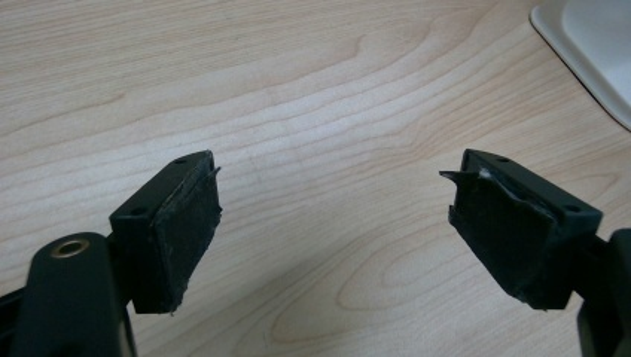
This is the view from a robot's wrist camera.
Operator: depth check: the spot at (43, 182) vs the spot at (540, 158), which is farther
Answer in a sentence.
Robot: The spot at (540, 158) is the more distant one.
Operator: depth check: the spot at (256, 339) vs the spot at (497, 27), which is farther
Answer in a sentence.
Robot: The spot at (497, 27) is the more distant one.
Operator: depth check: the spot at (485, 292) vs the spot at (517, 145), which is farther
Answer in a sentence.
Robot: The spot at (517, 145) is the more distant one.
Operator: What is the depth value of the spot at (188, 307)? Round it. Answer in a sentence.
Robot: It's about 0.13 meters away.
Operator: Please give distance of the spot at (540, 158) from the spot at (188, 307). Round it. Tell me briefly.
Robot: Somewhere around 0.19 meters.
